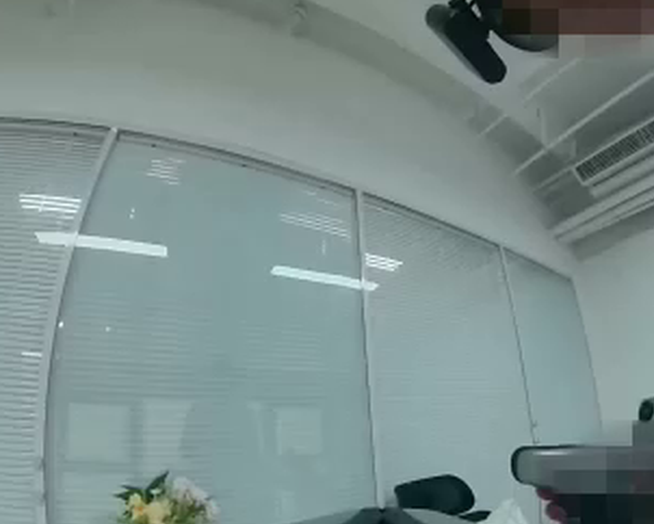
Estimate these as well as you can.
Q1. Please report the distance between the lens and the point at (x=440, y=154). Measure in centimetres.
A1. 197.2 cm.

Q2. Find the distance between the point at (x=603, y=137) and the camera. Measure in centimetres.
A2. 205.9 cm.

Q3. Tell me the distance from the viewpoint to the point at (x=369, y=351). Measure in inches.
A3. 47.1 in.

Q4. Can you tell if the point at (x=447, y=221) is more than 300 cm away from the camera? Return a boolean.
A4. False

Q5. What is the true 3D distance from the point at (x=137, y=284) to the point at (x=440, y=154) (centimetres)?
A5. 176.1 cm.

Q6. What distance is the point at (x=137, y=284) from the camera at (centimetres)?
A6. 101.5 cm.

